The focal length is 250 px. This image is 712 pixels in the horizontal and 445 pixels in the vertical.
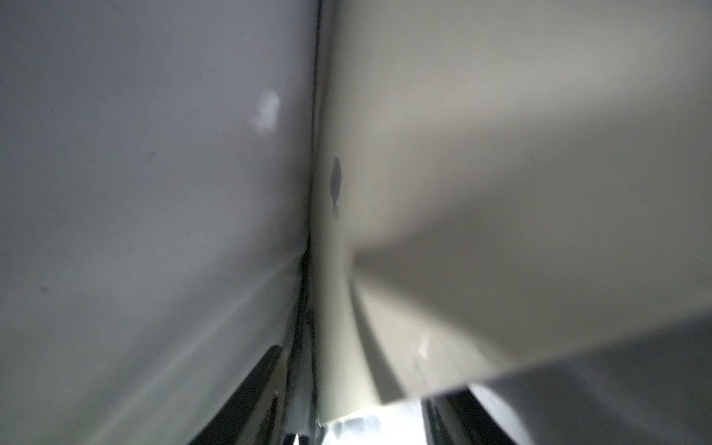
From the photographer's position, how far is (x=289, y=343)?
20.5cm

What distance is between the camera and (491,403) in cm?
7.8

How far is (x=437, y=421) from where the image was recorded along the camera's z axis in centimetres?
8.0

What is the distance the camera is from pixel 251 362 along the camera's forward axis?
17.7 centimetres

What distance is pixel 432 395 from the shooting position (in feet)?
0.27

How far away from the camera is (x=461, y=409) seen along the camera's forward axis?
65 mm

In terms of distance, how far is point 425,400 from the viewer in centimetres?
8.8

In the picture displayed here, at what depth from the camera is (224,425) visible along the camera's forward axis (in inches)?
2.39

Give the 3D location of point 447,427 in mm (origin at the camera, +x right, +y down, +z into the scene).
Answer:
(27, 54, 70)

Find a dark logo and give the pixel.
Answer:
(336, 180)
